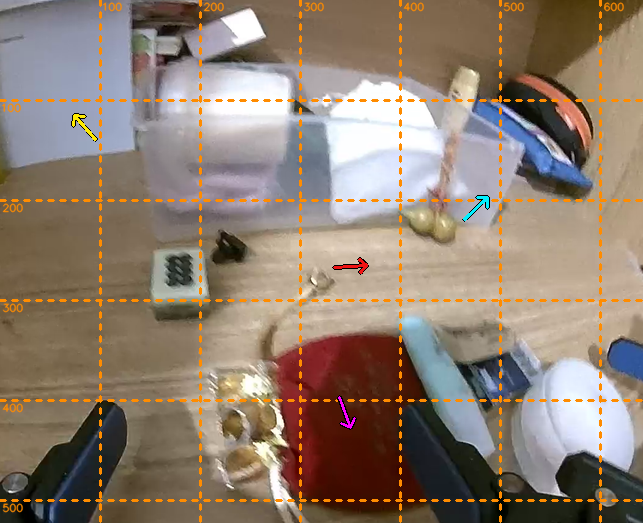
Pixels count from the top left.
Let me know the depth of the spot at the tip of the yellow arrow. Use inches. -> 9.9 in
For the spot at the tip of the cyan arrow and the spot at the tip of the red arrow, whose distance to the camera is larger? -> the spot at the tip of the cyan arrow
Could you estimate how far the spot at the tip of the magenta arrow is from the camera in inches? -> 4.7 in
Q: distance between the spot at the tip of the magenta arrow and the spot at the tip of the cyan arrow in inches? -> 8.6 in
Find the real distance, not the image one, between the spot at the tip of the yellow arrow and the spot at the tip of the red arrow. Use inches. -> 10.5 in
